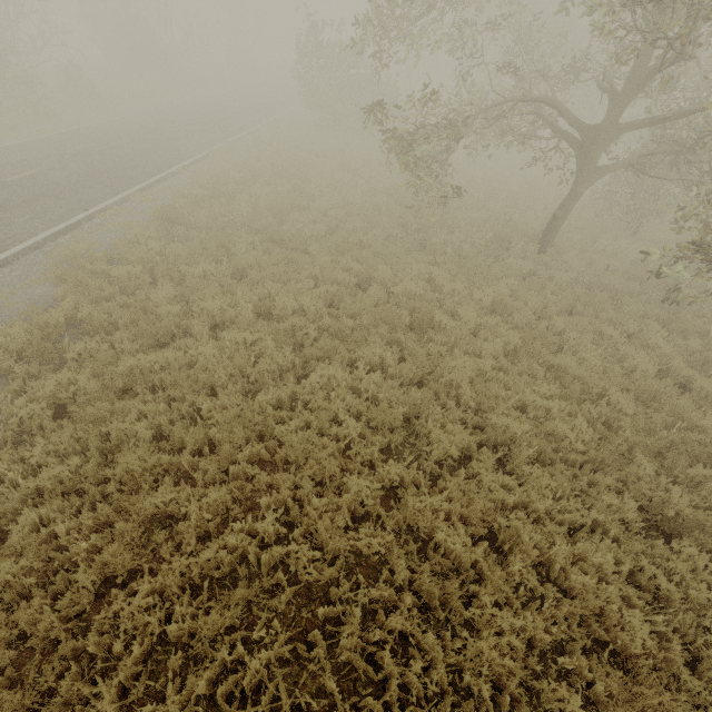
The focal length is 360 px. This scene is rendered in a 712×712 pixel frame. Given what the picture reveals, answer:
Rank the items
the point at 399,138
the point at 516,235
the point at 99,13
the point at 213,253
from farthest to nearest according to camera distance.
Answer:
1. the point at 99,13
2. the point at 516,235
3. the point at 399,138
4. the point at 213,253

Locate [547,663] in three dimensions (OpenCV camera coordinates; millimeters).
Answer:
(2247, 3601, 4168)

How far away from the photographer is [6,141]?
52.0 feet

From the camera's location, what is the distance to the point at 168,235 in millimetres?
9883

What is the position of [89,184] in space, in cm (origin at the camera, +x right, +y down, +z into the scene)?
(-938, -605, 1253)

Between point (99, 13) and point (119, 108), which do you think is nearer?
point (119, 108)

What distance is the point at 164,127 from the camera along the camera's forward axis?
19391 millimetres

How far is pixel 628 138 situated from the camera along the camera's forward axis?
20.6 metres

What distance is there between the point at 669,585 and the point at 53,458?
8.38 m

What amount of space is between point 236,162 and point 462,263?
12293 millimetres

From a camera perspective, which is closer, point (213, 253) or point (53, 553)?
point (53, 553)

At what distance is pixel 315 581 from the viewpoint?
4559mm

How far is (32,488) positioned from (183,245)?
7.44 m

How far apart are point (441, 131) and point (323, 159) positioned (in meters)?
9.12

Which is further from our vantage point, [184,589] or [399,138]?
[399,138]

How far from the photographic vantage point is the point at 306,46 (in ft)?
64.1

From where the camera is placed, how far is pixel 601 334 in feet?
29.0

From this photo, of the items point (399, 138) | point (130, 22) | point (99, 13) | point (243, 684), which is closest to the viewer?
point (243, 684)

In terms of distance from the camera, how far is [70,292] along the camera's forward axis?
25.5 feet

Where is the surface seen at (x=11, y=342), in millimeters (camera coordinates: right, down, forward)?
(-6026, -243, 6230)

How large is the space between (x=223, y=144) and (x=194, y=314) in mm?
15098

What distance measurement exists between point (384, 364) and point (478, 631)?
179 inches

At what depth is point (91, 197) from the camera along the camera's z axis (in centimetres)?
1180
